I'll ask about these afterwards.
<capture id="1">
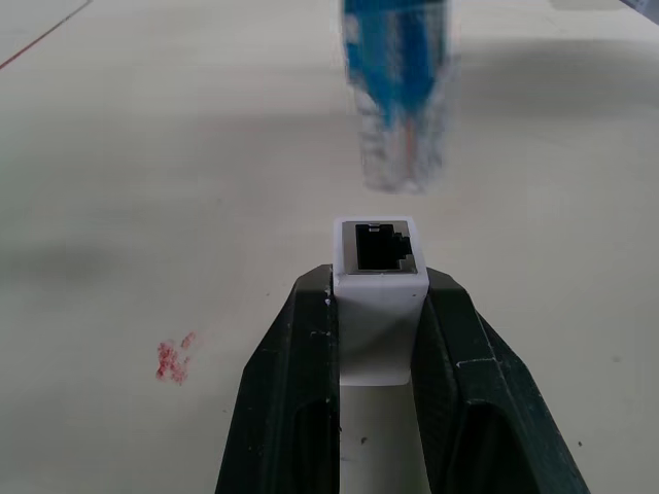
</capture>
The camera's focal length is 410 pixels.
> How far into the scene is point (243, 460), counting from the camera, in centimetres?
5.5 cm
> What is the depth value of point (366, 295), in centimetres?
7.7 cm
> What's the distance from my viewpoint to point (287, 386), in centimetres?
6.1 cm
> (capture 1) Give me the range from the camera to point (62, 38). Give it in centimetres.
25.8 cm
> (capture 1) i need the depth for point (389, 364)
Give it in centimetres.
8.7 cm
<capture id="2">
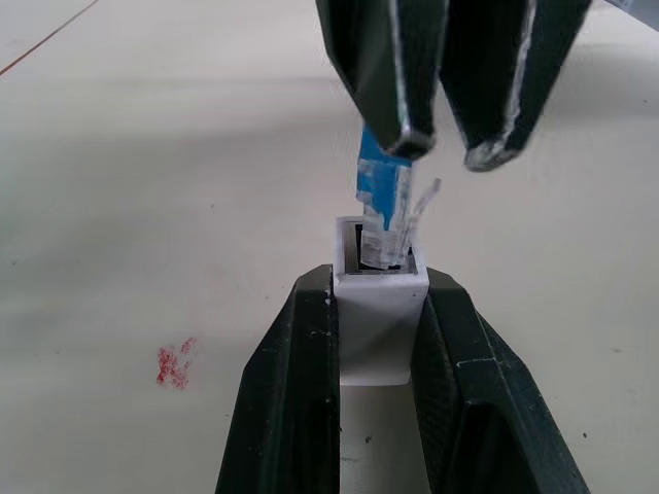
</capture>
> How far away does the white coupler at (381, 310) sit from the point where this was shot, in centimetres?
7.7 cm
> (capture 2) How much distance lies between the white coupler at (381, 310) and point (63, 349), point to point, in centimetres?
9.0 cm
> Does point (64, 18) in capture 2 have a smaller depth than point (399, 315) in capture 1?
No
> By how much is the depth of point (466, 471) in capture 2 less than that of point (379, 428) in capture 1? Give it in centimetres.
2.0 cm
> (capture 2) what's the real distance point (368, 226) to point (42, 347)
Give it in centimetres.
9.7 cm
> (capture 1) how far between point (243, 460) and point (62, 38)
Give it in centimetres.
30.6 cm
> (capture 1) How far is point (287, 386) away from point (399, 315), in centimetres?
2.8 cm
